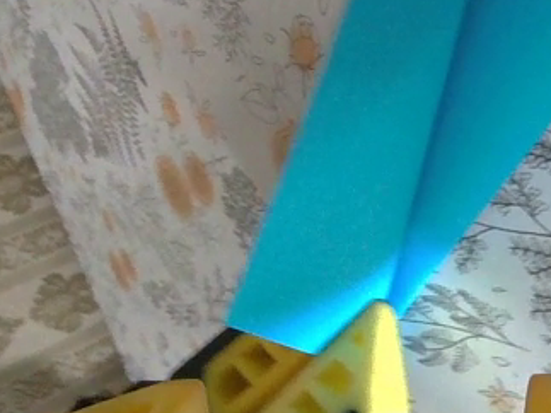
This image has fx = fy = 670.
Q: Let me know the depth of the paper @ [475, 70]. In centimetres, please. Reply in plain English.
A: The paper @ [475, 70] has a depth from the camera of 16 centimetres.
Q: closer one? the surface at [29, 36] / the surface at [285, 91]
Reply in plain English.
A: Out of the surface at [29, 36] and the surface at [285, 91], closest to the camera is the surface at [285, 91].
Q: For my depth test, please say which of the surface at [258, 280] and the surface at [181, 214] is the farther object. Reply in plain English.
A: Of the two, the surface at [258, 280] and the surface at [181, 214], the farther is the surface at [181, 214].
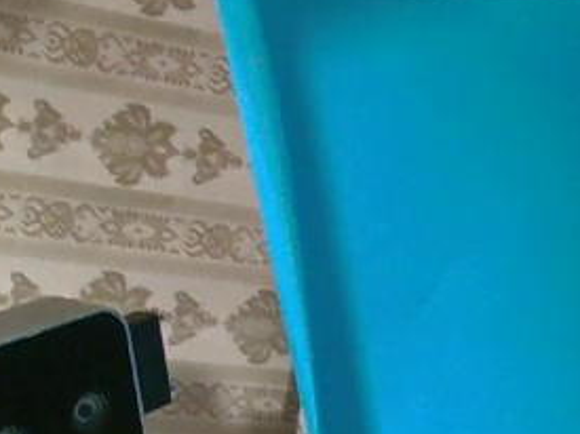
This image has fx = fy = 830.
Q: Let me know the depth of the folded blue paper @ [484, 281]. In centimetres, please. Reply in plain English.
A: The folded blue paper @ [484, 281] has a depth from the camera of 13 centimetres.
Q: closer one? the surface at [85, 207] / the surface at [446, 357]
Reply in plain English.
A: Out of the surface at [85, 207] and the surface at [446, 357], closest to the camera is the surface at [446, 357].
Q: For my depth test, please say which of the surface at [370, 43] and the surface at [201, 129] is the farther object. Reply in plain English.
A: Of the two, the surface at [370, 43] and the surface at [201, 129], the farther is the surface at [201, 129].
